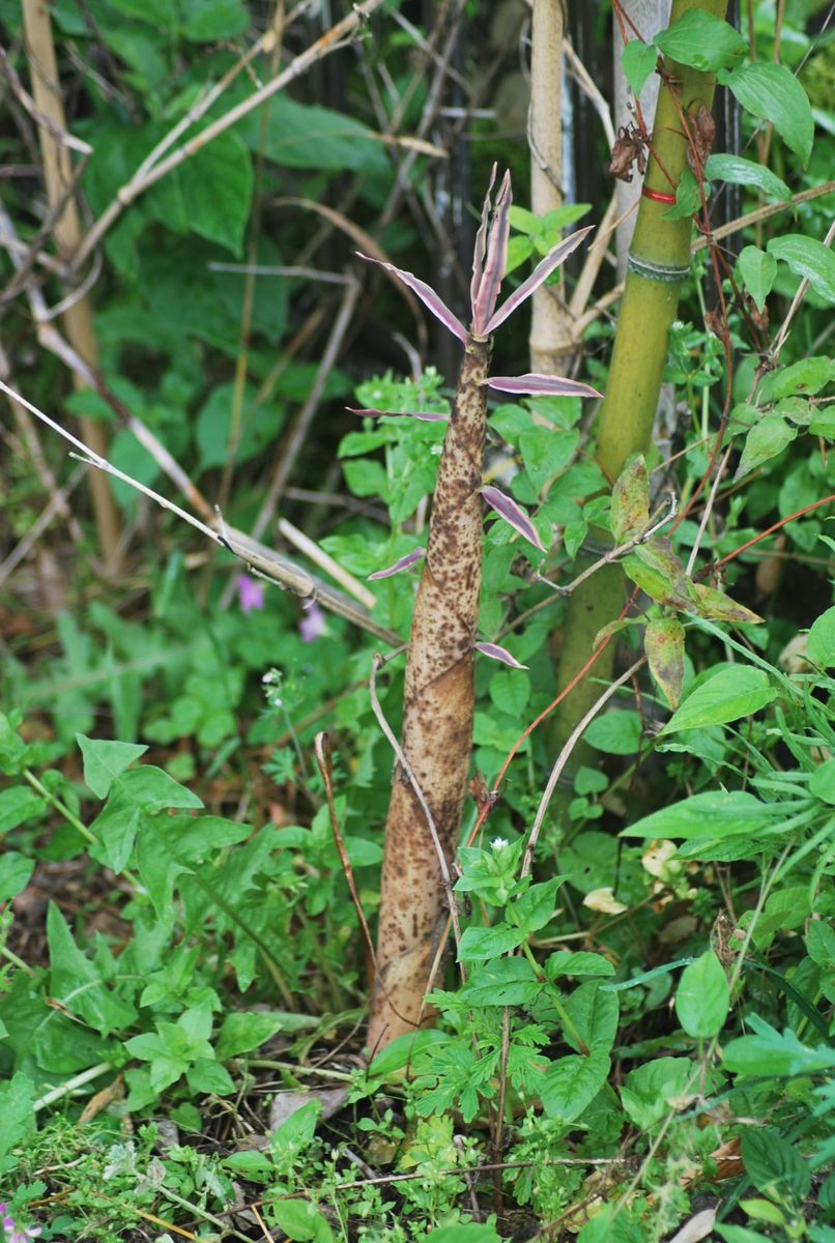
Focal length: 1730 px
The z-distance from the camera to the purple-tipped leaf blade @ column 493, row 260 is 41.0 in.
The direct distance between the serrated leaf @ column 723, row 698 and the point at column 586, row 602 works out to 11.1 in.
When the green leaf @ column 709, row 816 and the brown speckled sheath are compared by camera distance, the farther is the brown speckled sheath.
The distance of the purple-tipped leaf blade @ column 493, row 260 from the brown speckled sheath @ column 432, row 716 is about 12.3 in.
The direct distance between the point at column 268, row 989 and the green leaf @ column 709, row 816 works out to 19.7 in.
Looking through the camera, the serrated leaf @ column 723, row 698 is about 40.4 in away.
The camera is separated from the point at column 577, row 1022 by 43.9 in.
